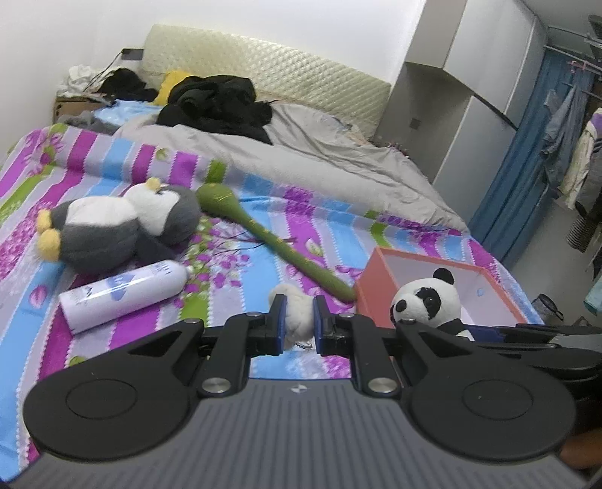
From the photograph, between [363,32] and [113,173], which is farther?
[363,32]

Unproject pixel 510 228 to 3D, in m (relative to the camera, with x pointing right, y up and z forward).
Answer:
(1.789, 0.068, 1.914)

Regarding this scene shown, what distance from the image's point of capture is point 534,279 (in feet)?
5.815

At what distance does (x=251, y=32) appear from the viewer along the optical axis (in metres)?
1.543

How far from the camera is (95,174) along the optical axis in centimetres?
59.0

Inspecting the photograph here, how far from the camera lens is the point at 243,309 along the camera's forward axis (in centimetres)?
44.2

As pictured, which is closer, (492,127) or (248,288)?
(248,288)

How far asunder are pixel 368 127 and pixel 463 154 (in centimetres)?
78.5

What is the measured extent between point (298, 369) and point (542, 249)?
8.058 ft

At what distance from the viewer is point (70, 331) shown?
0.907 feet

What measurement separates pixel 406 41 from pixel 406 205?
1.697 meters

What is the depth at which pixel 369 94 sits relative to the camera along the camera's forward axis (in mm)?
1883

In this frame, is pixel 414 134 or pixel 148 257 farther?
pixel 414 134

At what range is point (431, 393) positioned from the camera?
0.051m

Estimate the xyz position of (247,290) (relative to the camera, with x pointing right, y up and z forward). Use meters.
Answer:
(-0.093, -0.093, 0.481)

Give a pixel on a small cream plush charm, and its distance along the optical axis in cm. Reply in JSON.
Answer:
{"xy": [295, 312], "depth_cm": 13.6}

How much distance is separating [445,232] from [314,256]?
62.5cm

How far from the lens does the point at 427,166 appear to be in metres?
2.032
